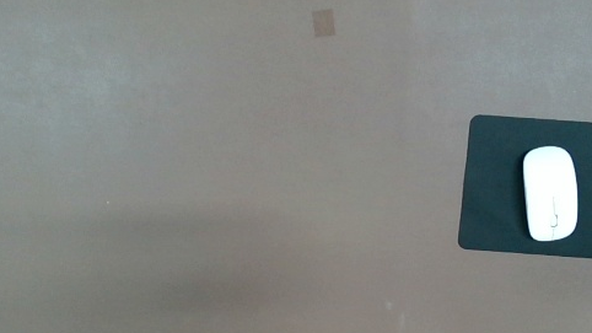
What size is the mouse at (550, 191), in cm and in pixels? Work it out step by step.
Physical span ≈ 11.1 cm
Endpoints: (547, 146), (555, 240)
Span in pixels = sqrt((555 - 547)^2 + (240 - 146)^2) = 94 px
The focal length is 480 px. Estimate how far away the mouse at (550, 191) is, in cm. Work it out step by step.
Distance from the camera = focal length * physical span / span in pixels = 480 * 11.1 / 94 = 56.7 cm
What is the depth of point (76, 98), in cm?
57.9
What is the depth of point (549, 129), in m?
0.556
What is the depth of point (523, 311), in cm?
59.1
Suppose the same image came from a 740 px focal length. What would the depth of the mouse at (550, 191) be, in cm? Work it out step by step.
Distance from the camera = focal length * physical span / span in pixels = 740 * 11.1 / 94 = 87.4 cm
